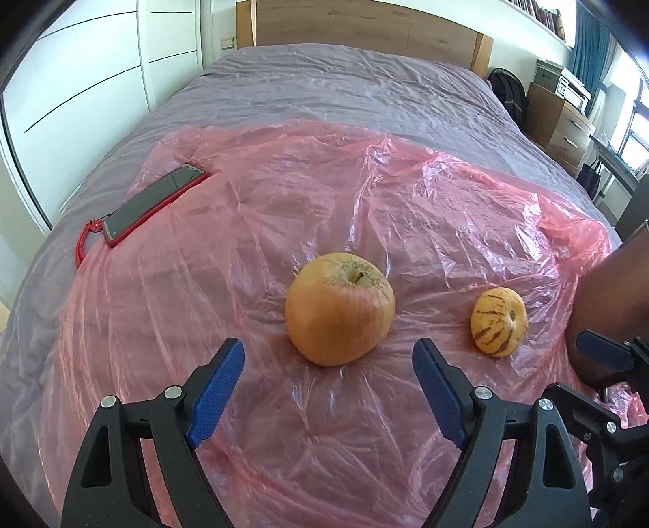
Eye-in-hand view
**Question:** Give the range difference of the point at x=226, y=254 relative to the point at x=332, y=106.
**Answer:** -23.1 cm

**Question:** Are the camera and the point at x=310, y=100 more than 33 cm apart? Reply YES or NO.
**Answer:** YES

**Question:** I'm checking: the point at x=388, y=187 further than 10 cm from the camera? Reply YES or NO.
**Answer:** YES

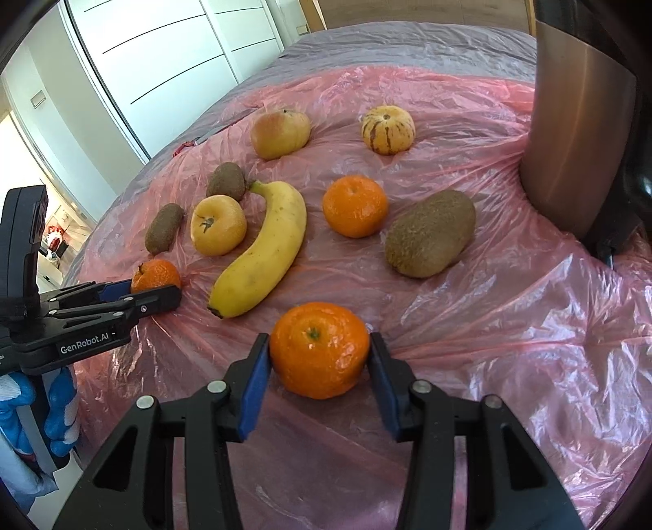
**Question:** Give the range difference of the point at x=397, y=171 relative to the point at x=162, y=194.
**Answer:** -11.7 cm

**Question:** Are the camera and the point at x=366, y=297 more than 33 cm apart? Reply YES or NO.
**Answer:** NO

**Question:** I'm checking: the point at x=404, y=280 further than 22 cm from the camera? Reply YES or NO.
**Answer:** NO

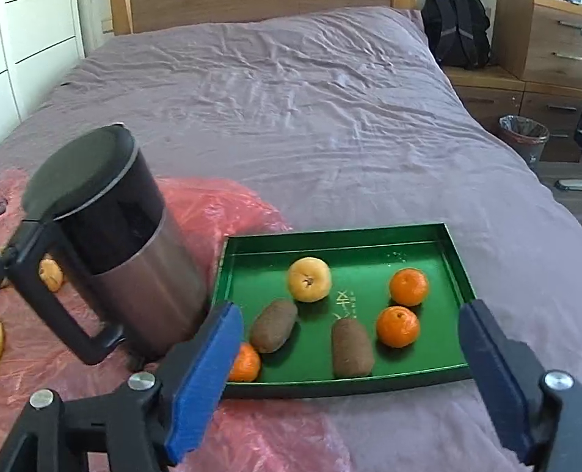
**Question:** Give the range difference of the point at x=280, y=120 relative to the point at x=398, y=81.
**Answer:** -21.6 cm

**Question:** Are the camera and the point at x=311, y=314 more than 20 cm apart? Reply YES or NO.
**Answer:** YES

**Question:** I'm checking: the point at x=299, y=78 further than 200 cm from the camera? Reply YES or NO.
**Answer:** NO

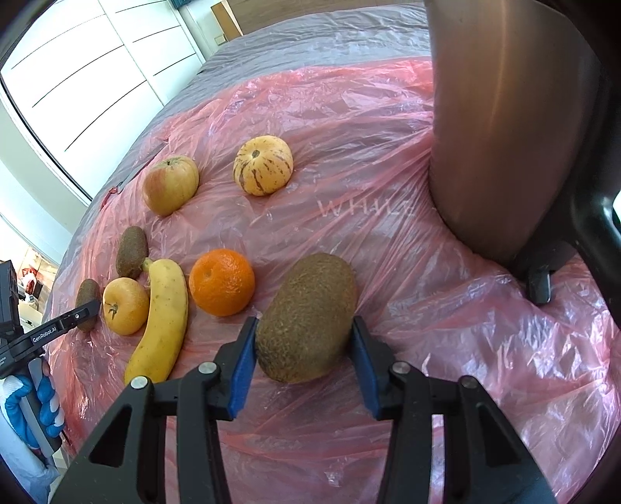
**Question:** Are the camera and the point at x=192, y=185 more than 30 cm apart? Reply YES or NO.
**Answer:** NO

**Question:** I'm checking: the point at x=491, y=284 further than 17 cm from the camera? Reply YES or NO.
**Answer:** NO

